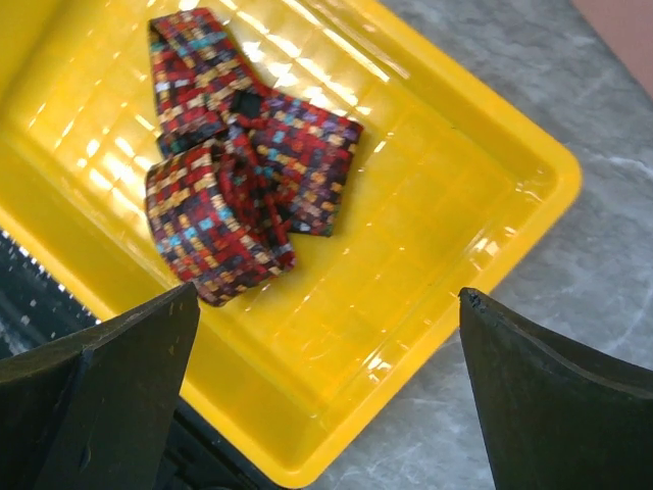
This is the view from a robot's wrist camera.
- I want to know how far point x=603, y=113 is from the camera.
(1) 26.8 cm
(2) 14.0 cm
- (1)
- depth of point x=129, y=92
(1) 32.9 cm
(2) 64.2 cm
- (1)
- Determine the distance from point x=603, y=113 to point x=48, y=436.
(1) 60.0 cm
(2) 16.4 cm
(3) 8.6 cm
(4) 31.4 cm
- (4)
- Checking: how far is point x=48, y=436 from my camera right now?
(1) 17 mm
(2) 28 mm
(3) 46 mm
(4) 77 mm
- (4)
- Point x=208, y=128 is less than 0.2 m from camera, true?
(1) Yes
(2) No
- (2)
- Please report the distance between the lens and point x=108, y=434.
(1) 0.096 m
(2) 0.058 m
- (1)
